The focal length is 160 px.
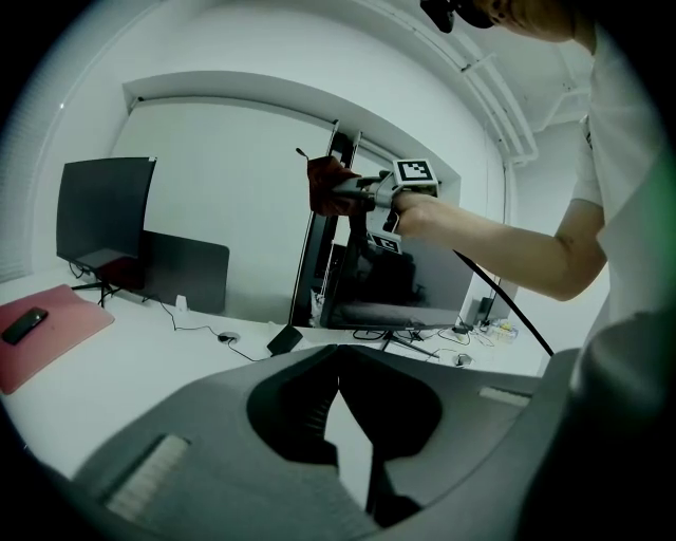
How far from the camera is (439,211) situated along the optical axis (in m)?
0.205

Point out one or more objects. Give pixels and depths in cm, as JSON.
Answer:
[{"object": "monitor", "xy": [396, 288], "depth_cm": 46.8}]

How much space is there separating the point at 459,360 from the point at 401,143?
1.123 metres

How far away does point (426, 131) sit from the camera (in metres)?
0.706

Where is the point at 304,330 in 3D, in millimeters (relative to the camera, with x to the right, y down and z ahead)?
(-119, 234, 566)

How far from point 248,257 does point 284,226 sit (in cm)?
21.2

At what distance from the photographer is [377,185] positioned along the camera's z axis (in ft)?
0.833

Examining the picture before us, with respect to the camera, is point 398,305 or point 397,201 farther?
point 398,305

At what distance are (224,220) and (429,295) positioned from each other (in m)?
0.876

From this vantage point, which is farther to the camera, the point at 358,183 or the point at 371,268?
the point at 371,268

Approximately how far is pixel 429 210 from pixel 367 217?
9.8 cm

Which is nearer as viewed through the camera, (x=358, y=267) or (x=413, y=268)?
(x=358, y=267)

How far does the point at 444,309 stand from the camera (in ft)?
1.868

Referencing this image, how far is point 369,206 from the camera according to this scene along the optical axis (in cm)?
26.5

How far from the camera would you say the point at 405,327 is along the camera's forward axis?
52.0 cm

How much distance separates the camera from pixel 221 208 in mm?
580

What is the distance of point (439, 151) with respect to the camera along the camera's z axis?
758 mm

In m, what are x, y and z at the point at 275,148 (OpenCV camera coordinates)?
(-0.286, -0.556, 0.613)
